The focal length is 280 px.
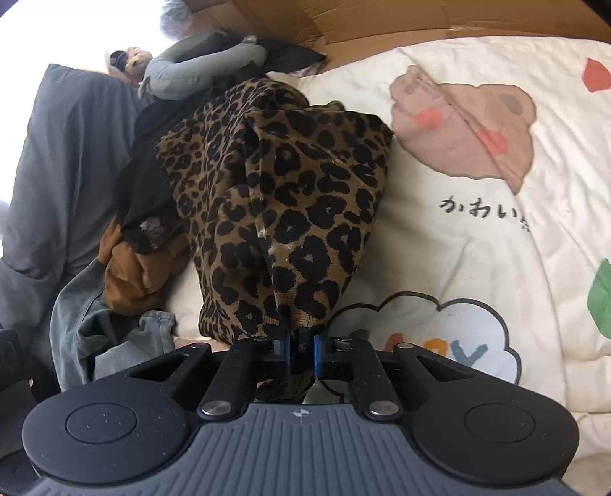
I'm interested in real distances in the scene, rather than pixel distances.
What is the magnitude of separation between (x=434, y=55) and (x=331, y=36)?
1.014ft

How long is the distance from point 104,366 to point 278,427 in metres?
0.416

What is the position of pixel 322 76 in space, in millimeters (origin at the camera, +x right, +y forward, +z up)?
(38, 440, 326)

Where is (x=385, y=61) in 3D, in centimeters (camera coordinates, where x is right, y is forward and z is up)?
(13.1, 35.5, 30.4)

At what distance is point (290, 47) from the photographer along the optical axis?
1.703 feet

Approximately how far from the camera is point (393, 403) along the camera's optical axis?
0.057 m

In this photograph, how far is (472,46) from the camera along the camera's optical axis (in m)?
0.271

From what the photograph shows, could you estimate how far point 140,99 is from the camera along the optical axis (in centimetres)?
47.5

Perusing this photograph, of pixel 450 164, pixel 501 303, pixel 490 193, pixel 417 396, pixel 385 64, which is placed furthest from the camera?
pixel 385 64

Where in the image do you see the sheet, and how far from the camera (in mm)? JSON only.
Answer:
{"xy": [477, 244], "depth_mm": 213}

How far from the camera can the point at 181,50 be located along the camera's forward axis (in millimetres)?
515

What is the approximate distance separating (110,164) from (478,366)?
70.5cm

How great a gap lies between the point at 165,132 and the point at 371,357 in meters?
0.520

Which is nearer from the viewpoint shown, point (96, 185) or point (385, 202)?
point (385, 202)

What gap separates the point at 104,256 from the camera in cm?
44.1

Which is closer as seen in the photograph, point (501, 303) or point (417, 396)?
point (417, 396)

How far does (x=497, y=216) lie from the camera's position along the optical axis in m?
0.207

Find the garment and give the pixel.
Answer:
(283, 198)

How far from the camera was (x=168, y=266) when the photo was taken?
1.395 ft
